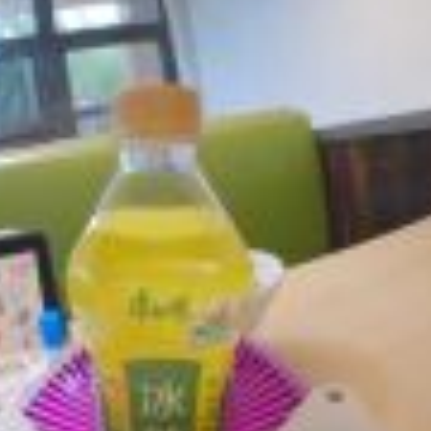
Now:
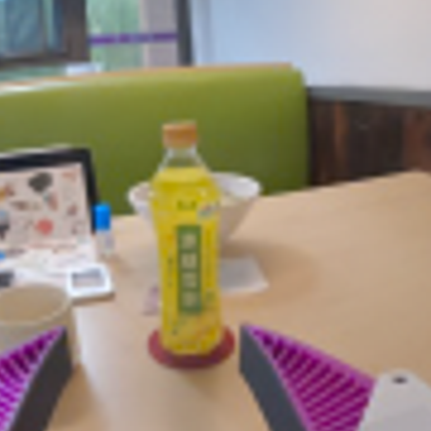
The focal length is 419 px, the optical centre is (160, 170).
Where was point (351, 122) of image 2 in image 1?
[372, 161]
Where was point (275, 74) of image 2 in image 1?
[276, 120]
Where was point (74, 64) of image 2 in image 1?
[59, 140]
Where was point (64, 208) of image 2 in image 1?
[13, 313]
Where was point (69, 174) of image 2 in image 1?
[19, 268]
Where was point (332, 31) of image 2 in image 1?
[334, 65]
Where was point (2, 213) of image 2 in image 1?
out of view
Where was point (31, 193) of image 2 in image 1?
out of view
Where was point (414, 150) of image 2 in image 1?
out of view
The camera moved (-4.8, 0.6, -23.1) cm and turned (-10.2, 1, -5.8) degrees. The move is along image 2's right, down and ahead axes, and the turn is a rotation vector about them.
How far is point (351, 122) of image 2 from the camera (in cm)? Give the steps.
Match in image 1: (372, 161)
Lens distortion: too large to triangulate
Depth ≈ 134.2 cm
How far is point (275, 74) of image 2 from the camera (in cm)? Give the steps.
Match in image 1: (276, 120)
Lens distortion: too large to triangulate
Depth ≈ 153.3 cm
